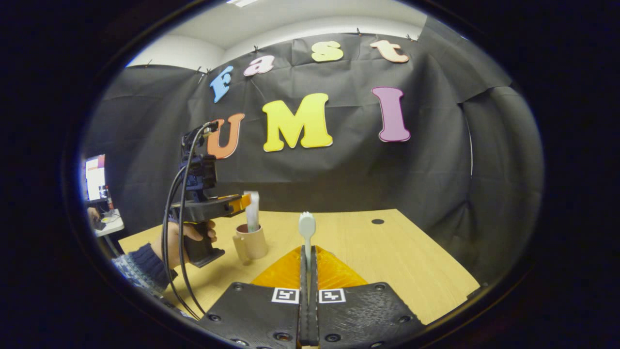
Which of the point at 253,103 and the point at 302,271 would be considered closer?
the point at 302,271

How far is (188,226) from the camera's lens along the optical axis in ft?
0.590

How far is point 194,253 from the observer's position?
0.175m

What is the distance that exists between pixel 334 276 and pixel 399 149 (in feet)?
2.225

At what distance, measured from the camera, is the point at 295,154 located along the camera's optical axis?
2.441 feet

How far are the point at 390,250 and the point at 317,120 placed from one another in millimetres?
679

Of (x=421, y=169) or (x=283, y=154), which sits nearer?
(x=421, y=169)

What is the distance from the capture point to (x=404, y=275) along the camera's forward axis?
24.9 cm

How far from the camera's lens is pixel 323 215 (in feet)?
2.359

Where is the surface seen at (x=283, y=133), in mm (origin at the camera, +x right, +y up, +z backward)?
(-148, 263, -756)

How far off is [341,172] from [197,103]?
1351mm

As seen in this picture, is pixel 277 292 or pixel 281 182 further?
pixel 281 182

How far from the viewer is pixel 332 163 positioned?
698 millimetres

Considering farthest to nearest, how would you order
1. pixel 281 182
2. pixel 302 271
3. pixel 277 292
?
pixel 281 182 > pixel 302 271 > pixel 277 292

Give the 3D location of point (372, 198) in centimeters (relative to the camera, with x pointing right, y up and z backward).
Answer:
(28.7, -10.6, -69.8)

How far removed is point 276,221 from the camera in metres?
0.659

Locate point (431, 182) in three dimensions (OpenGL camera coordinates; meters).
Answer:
(0.563, -0.020, -0.576)

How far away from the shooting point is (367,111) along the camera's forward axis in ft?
2.041

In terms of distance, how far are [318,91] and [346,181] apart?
1.764ft

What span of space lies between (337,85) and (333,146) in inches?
15.05

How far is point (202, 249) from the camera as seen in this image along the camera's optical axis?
194 mm

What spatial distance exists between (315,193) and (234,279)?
1.842 feet

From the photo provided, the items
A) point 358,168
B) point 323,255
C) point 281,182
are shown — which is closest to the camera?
point 323,255
